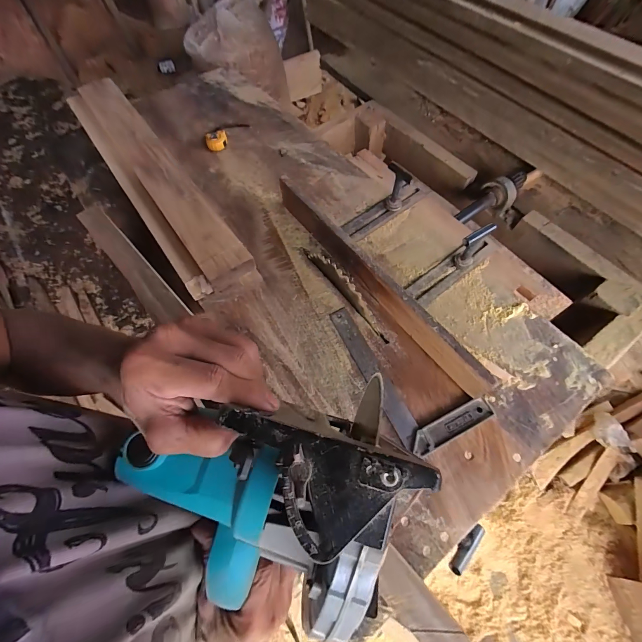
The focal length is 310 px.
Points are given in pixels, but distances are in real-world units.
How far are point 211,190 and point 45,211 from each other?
1.836 metres

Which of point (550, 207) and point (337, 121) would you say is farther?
point (337, 121)

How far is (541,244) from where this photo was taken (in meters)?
0.894

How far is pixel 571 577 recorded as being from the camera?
1174 mm

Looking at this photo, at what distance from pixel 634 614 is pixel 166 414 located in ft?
5.739

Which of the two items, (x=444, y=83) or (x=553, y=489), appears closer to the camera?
(x=444, y=83)

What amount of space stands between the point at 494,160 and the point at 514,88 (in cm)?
20.4

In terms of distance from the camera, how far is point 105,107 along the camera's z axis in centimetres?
97.4

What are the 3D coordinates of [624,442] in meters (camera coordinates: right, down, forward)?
(1.188, 0.476, 1.231)

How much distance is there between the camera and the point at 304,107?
225.2 centimetres

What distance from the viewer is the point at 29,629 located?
152 millimetres

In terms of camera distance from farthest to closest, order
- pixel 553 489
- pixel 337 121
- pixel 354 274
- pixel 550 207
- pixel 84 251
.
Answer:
pixel 84 251 → pixel 553 489 → pixel 337 121 → pixel 550 207 → pixel 354 274

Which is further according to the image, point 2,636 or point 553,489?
point 553,489

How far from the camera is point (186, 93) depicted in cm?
108.8

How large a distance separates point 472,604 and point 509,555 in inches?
8.88

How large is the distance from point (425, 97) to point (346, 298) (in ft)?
3.157

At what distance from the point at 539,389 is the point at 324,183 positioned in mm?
738

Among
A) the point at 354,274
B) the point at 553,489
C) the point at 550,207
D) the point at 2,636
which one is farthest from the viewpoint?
the point at 553,489

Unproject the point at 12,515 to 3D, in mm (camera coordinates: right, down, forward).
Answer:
(-169, 107, 173)

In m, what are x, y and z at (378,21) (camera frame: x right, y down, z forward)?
(0.208, -1.075, 1.129)

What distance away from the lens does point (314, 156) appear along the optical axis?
3.129 ft

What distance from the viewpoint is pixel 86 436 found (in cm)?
25.3

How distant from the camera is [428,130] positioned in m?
1.179
